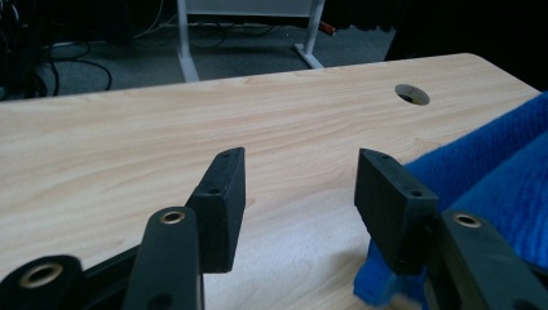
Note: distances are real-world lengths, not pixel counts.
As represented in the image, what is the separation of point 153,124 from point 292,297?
7.74 inches

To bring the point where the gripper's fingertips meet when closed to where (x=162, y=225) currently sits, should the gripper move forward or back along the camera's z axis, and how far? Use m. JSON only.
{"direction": "back", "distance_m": 0.047}

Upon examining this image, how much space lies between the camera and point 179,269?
54 mm

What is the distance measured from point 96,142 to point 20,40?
1.398 metres

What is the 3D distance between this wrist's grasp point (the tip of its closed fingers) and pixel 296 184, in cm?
13.6

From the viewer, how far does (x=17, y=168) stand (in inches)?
8.37

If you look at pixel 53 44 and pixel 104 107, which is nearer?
pixel 104 107

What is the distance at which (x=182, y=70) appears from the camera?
1.408 m

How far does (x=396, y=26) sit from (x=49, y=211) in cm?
274.7

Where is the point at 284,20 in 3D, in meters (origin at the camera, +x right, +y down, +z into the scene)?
(0.086, -0.953, 1.973)

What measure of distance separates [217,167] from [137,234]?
0.139 metres

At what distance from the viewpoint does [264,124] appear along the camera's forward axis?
29.4 centimetres

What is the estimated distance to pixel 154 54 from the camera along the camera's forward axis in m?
1.515

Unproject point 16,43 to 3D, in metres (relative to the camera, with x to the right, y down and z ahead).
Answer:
(-1.063, -0.461, 1.153)

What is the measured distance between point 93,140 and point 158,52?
1.490m

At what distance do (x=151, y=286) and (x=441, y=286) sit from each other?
0.065 meters

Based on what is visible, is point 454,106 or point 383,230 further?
point 454,106

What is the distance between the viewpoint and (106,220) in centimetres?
19.6

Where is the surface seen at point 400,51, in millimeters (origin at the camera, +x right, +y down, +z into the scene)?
(634, -517, 1388)

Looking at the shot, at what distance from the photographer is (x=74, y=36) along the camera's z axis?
1.508 meters

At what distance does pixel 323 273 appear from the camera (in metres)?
0.196

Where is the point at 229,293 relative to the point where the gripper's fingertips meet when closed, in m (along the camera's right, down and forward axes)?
(-0.038, 0.082, 0.064)

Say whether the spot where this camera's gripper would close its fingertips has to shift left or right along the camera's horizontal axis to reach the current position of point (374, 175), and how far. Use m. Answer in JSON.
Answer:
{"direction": "right", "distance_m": 0.023}

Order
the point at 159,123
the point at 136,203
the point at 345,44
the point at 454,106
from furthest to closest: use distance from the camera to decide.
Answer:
1. the point at 345,44
2. the point at 454,106
3. the point at 159,123
4. the point at 136,203

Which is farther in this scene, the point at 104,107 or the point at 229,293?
the point at 104,107

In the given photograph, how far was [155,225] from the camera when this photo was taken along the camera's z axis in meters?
0.066

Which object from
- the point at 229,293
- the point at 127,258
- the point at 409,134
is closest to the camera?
the point at 127,258
